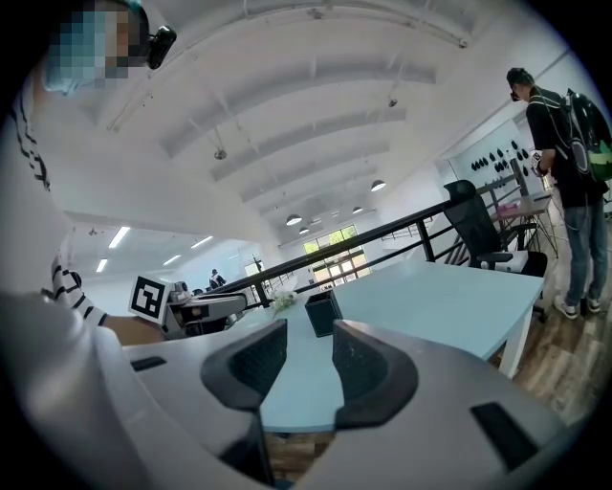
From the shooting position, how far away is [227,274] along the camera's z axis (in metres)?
5.857

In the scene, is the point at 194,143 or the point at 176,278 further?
the point at 176,278

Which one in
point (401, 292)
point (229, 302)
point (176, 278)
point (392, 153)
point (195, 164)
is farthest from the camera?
point (176, 278)

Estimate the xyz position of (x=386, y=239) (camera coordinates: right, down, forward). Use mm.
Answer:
(4506, -436, 7649)

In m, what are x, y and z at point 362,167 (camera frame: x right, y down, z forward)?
(2.268, -3.309, 5.300)

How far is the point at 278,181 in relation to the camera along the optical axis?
474.3 cm

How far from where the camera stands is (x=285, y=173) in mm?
4609

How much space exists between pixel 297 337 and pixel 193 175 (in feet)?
13.869

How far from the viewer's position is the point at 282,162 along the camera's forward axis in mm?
3985

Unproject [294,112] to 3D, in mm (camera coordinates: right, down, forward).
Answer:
(-296, -2920, 2453)

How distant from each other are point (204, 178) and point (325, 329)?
4.420 meters

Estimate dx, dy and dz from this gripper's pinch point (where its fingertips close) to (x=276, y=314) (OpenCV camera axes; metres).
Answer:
(-0.179, 0.350, 0.708)

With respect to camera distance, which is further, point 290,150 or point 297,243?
point 297,243

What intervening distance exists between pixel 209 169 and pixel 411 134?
613.6cm

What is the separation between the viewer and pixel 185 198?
2.689m

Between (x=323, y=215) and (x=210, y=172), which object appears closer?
(x=210, y=172)

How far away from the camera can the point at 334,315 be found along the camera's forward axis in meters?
0.421

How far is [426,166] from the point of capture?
3.495 m

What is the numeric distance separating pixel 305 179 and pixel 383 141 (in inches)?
127.70

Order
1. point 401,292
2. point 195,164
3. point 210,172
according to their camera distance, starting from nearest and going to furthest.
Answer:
point 401,292 → point 195,164 → point 210,172

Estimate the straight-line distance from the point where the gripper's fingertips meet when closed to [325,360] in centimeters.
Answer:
32.5

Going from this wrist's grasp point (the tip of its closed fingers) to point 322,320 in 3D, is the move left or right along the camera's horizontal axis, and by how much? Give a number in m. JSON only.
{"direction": "right", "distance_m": 0.054}

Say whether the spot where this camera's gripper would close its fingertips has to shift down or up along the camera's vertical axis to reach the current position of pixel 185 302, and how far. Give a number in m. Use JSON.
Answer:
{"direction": "down", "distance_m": 0.037}

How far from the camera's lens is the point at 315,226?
7226 mm

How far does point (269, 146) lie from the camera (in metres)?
3.255

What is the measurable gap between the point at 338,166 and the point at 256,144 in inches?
120.75

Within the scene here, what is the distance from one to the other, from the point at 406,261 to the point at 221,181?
15.439ft
